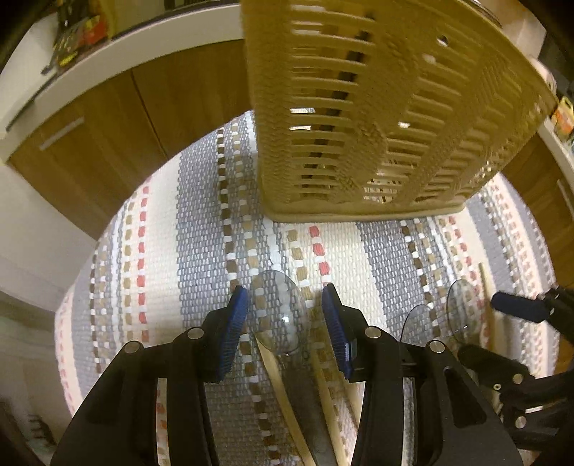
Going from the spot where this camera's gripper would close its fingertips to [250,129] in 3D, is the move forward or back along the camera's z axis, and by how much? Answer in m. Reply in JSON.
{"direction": "forward", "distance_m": 0.050}

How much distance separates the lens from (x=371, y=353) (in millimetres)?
68

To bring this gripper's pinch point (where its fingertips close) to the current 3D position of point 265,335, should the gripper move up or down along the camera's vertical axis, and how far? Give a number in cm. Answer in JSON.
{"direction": "down", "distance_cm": 1.9}

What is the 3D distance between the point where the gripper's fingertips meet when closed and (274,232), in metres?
0.040

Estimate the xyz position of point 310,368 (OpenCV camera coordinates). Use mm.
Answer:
(13, 73, 107)

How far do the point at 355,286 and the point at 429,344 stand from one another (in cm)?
6.6

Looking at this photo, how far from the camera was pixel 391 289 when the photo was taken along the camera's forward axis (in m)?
0.126

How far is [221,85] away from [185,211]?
0.201 meters

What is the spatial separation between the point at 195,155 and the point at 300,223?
107 millimetres

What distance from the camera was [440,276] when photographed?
0.129 meters

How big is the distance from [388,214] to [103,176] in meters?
0.453

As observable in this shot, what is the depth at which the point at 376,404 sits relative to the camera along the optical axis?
4.6 centimetres

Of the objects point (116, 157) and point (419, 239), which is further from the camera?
point (116, 157)

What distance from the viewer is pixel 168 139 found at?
29.3 centimetres

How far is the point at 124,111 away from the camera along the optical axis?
0.695 ft

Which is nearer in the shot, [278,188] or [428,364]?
[428,364]

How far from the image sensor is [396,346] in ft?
0.221

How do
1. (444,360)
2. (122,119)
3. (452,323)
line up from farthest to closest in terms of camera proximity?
(122,119) > (452,323) > (444,360)

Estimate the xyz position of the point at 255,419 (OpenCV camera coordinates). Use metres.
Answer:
(-0.018, 0.103, 0.093)

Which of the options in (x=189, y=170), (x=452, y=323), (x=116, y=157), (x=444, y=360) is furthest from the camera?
(x=116, y=157)

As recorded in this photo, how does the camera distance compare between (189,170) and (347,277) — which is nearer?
(347,277)

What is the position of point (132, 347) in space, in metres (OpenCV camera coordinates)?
(-0.058, 0.042, 0.061)

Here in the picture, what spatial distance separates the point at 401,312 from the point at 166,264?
15.3 centimetres

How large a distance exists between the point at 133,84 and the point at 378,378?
1.167 feet

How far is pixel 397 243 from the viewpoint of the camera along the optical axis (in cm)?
13.8

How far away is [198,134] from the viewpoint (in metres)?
0.301

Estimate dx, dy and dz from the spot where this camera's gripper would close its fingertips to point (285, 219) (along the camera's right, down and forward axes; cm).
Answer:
(-0.1, -4.6, 0.9)
